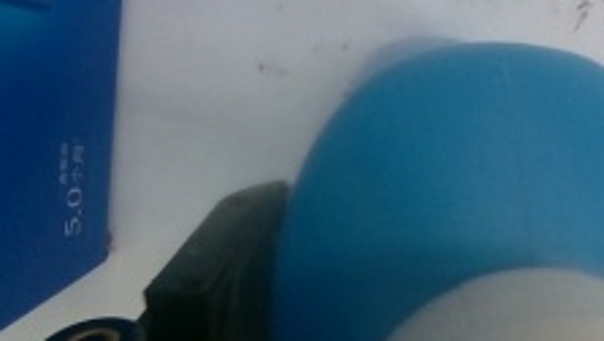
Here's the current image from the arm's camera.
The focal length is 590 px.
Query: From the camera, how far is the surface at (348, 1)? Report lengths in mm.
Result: 213 mm
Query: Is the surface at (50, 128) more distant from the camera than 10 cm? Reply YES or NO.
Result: YES
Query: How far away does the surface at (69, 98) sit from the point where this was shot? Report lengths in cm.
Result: 19.8 cm
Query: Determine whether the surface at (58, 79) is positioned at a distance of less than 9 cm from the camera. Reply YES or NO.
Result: NO
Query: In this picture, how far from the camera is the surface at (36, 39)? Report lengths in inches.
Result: 6.9 in
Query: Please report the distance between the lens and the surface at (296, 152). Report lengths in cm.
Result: 22.7 cm
